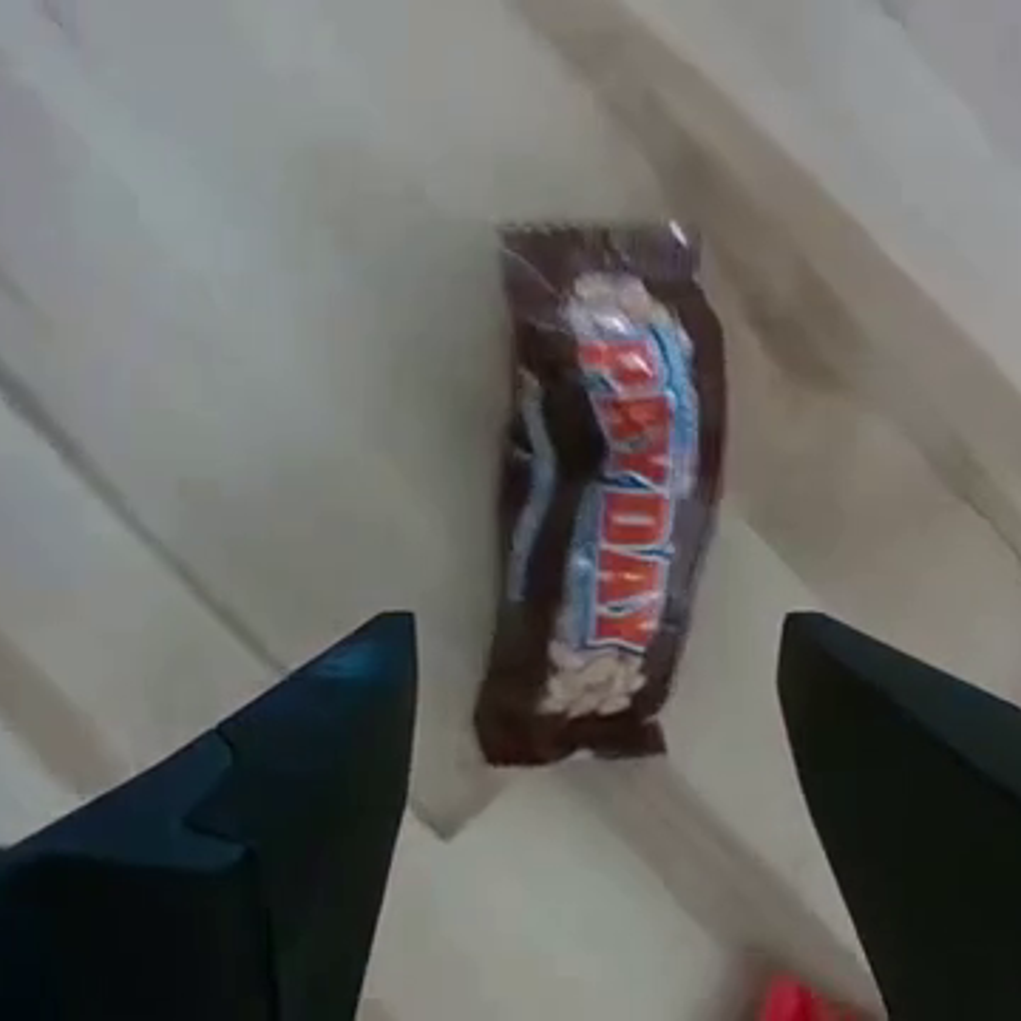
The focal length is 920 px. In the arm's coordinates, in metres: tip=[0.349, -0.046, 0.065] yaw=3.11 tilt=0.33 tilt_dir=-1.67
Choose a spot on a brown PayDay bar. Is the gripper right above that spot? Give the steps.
Brown PayDay bar: at (605, 489)
Where the gripper would land: (593, 616)
Offset right in the image ≈ 0.001 m
Offset up in the image ≈ 0.022 m
Image right, in the arm's axes = (cos(yaw), sin(yaw)) = (cos(3.11), sin(3.11)) = (-1.000, 0.032)
Image up, in the arm's axes = (-sin(yaw), cos(yaw)) = (-0.032, -1.000)
Move = offset right * image right + offset up * image up = 0.001 * (-1.000, 0.032) + 0.022 * (-0.032, -1.000) = (-0.002, -0.022) m
Target = tip + move = (0.349, -0.046) + (-0.002, -0.022) = (0.347, -0.068) m
Length of the move = sqrt((-0.002)^2 + (-0.022)^2) = 0.022 m
Lined up (within 0.02 m)? 0.022 >= 0.02, so no
